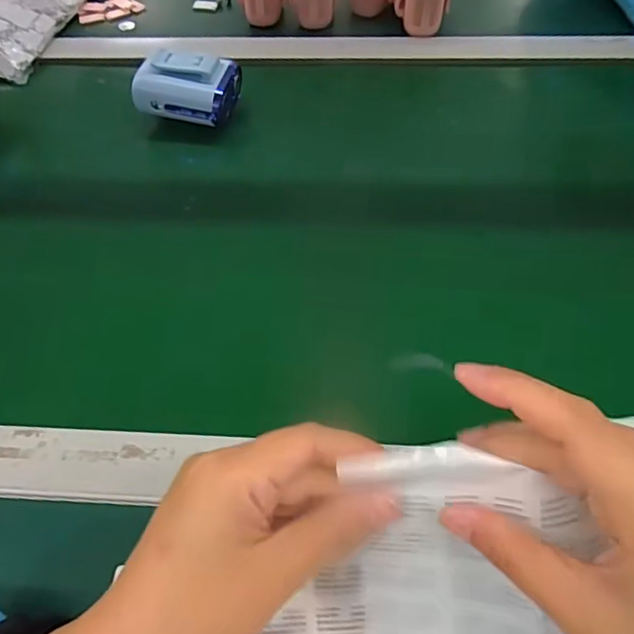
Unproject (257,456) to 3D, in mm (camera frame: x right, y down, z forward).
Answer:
(-21, 48, 193)

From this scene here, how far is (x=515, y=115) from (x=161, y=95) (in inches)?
14.65

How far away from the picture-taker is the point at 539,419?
172 mm

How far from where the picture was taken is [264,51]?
0.612 meters

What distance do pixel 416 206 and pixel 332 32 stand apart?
9.51 inches

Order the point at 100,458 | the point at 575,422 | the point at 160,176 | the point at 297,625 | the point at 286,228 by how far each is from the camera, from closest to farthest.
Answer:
the point at 575,422 → the point at 297,625 → the point at 100,458 → the point at 160,176 → the point at 286,228

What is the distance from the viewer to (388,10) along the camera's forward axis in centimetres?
60.9

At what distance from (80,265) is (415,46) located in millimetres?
432

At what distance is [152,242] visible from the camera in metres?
0.527

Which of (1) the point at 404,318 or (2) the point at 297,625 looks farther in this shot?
(1) the point at 404,318

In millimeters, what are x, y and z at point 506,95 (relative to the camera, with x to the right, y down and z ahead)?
(205, -240, 599)

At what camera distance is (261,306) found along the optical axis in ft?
1.921

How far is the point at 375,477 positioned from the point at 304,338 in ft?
1.312

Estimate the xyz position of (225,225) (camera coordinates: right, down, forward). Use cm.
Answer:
(-9.5, -9.5, 57.0)

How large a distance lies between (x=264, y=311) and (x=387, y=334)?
13.2 cm

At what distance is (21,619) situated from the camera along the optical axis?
19.4 cm

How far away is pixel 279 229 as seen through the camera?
59.1 centimetres

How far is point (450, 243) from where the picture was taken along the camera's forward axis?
586 mm

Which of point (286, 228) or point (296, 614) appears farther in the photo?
point (286, 228)

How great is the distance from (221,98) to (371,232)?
214 mm

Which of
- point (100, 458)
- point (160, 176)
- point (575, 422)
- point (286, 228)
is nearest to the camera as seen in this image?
point (575, 422)

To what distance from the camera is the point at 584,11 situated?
0.753 metres

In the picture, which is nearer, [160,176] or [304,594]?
[304,594]
